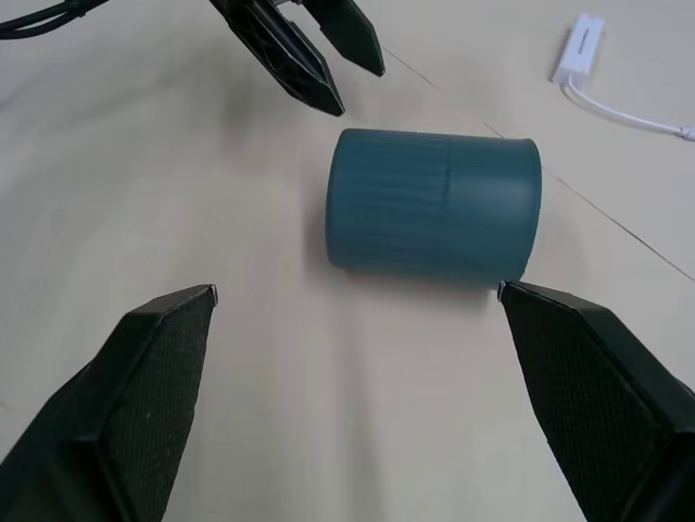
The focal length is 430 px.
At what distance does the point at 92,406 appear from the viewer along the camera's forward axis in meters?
0.057

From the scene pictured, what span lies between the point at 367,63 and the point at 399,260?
0.464 ft

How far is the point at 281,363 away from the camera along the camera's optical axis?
0.217 meters

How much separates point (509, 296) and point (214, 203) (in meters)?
0.218

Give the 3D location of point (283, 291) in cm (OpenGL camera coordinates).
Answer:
(-3.2, -1.8, -23.9)

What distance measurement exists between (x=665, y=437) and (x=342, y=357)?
0.171 m

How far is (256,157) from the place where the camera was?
0.292 metres

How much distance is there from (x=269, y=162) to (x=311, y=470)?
0.627ft

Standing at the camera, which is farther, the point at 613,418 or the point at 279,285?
the point at 279,285

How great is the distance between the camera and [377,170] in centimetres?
19.4

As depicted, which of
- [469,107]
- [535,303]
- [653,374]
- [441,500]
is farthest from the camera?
[469,107]

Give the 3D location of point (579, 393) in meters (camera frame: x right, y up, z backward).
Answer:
(0.039, -0.022, -0.070)

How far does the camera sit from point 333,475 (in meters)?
0.189

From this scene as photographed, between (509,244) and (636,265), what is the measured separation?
10.5 cm

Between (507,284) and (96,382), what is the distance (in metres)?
0.085

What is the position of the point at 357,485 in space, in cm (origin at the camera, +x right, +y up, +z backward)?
(0.7, -9.8, -18.6)

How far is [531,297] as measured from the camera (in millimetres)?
87

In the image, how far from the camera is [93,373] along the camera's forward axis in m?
0.062

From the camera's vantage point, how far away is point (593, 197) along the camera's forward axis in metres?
0.265

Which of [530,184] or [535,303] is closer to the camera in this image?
[535,303]

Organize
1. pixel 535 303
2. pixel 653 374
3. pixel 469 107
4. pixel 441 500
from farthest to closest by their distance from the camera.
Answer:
1. pixel 469 107
2. pixel 441 500
3. pixel 535 303
4. pixel 653 374

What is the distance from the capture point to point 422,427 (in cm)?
19.8
